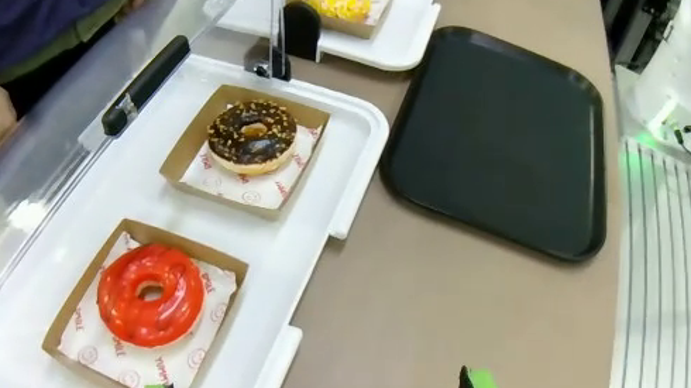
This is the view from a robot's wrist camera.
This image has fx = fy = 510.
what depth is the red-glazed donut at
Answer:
around 39.9 cm
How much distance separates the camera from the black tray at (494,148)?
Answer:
around 55.6 cm
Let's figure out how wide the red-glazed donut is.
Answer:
around 9.1 cm
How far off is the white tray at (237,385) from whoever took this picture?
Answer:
around 40.3 cm
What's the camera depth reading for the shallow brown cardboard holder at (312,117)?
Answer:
around 54.9 cm
